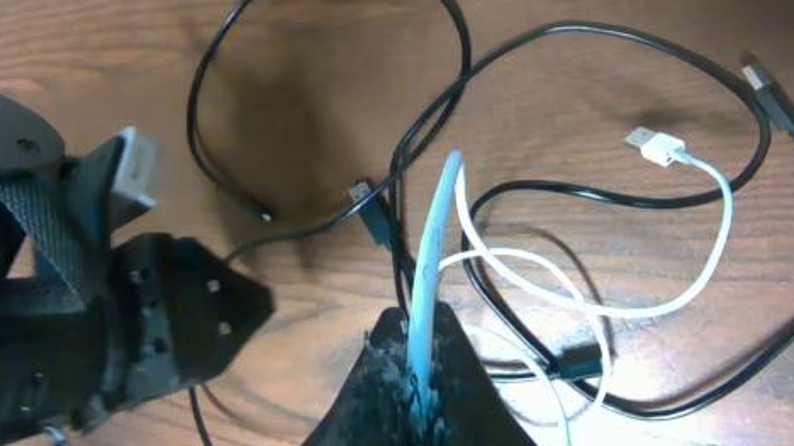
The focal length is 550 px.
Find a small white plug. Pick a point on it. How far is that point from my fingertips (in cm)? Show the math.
Where the fingertips would meet: at (402, 364), depth ≈ 9.5 cm
Small white plug: at (659, 146), depth ≈ 27.5 cm
Forward = object depth − fingertip depth = 27.5 − 9.5 = 18.0 cm
Right of the fingertips ≈ 12.8 cm
Down from the fingertips ≈ -4.3 cm
Straight-line distance = √(forward² + right² + down²) = √(18.0² + 12.8² + (-4.3)²) = 22.5 cm
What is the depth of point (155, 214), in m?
0.410
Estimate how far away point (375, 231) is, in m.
0.334
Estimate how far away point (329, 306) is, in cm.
34.5
